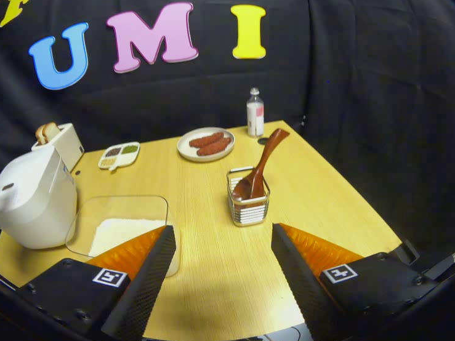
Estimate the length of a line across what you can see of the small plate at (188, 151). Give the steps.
Physical size: about 20.9 cm
Opposite edges: (177, 144), (234, 144)
Apparent size = 234 - 177 = 57 px
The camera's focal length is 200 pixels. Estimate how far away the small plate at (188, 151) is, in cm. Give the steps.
Depth = focal length * physical size / apparent size = 200 * 20.9 / 57 = 73.3 cm
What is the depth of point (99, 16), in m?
0.52
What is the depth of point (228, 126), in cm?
96.7
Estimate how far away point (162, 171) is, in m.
0.60
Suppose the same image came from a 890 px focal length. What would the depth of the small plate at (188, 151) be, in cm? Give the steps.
Depth = focal length * physical size / apparent size = 890 * 20.9 / 57 = 326.3 cm
